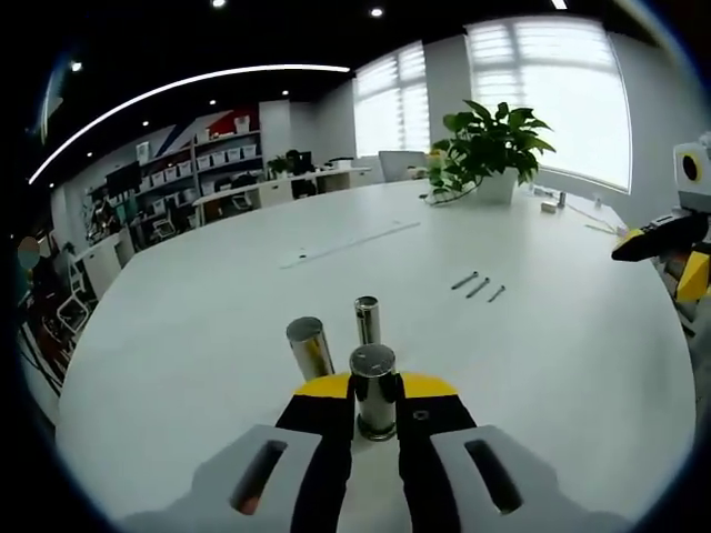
Operator: Estimate the distance between the camera and the cotter pins seen at (479, 287). Round it.
Robot: 25cm
Operator: For my depth test, please say which of the spot at (319, 389) and the spot at (331, 305) is the farther object.
Robot: The spot at (331, 305)
Operator: The spot at (230, 225) is how far from the camera? Round it.
Robot: 63cm
Operator: Camera distance of the spot at (348, 159)? Round it.
Robot: 370cm
